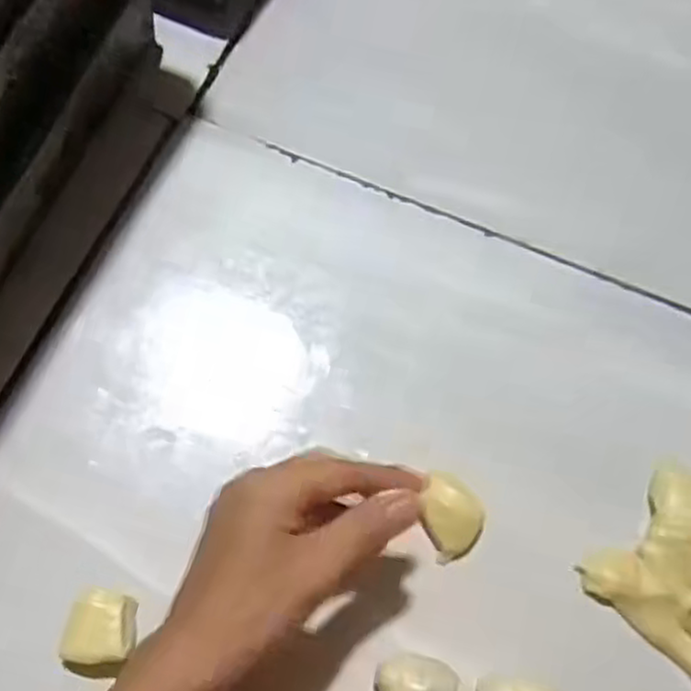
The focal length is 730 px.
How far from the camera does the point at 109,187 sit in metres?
0.490

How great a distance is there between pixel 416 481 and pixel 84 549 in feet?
0.635

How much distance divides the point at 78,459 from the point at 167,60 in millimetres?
300

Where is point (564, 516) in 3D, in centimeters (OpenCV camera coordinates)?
(15.4, 12.3, 53.6)

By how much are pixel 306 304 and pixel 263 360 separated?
0.151ft

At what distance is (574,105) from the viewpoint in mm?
593

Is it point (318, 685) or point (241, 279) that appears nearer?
point (318, 685)

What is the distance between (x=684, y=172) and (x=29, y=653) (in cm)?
53.6

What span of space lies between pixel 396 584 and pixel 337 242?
0.219m

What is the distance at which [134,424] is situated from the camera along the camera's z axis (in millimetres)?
422

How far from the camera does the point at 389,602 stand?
1.329 ft

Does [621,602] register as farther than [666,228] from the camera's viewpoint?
No

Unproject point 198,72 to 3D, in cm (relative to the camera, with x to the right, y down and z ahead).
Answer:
(-10.8, -19.6, 54.3)

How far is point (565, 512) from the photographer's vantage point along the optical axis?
536mm

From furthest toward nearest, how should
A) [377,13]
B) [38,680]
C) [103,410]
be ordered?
[377,13] → [103,410] → [38,680]

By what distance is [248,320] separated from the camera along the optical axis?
464 mm

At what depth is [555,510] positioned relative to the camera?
1.762ft

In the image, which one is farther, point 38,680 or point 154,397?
point 154,397

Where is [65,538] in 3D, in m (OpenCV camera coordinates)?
(-0.159, 0.109, 0.392)

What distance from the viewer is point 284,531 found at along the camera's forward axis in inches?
12.74

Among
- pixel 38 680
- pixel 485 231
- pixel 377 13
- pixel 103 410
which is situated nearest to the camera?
pixel 38 680

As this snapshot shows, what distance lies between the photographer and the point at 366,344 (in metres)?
0.488

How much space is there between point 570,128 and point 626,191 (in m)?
0.065
